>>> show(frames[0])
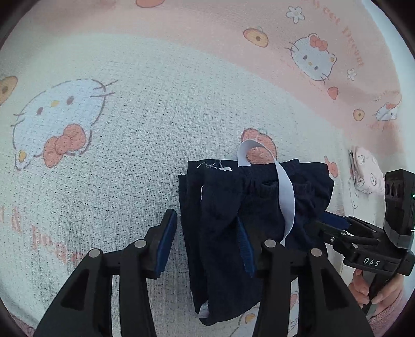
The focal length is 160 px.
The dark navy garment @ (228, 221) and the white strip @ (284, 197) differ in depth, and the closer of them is the dark navy garment.
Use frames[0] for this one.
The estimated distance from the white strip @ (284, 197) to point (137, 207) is 13.8 centimetres.
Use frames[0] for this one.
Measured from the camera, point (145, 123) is 16.0 centimetres away.
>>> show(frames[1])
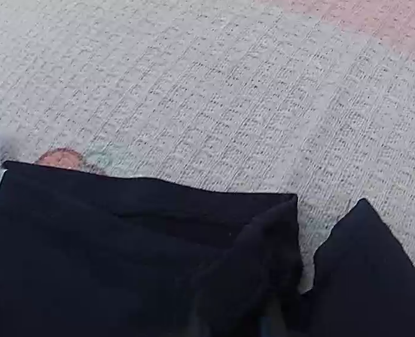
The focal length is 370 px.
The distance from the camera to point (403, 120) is 16.3 centimetres.
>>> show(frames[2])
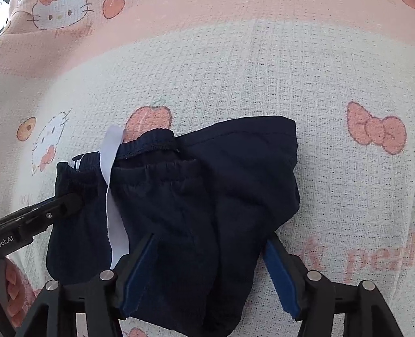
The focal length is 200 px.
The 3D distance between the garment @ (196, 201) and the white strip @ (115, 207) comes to 6.0 centimetres.
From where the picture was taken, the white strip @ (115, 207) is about 12.7 centimetres away.
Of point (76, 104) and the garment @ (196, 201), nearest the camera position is the garment @ (196, 201).
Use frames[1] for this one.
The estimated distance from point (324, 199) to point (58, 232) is 11.6 centimetres.
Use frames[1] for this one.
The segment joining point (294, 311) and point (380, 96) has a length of 11.6 centimetres.
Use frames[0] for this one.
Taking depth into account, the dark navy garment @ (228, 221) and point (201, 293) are 7.5 centimetres apart.
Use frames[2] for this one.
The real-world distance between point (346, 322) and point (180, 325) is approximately 9.7 centimetres.
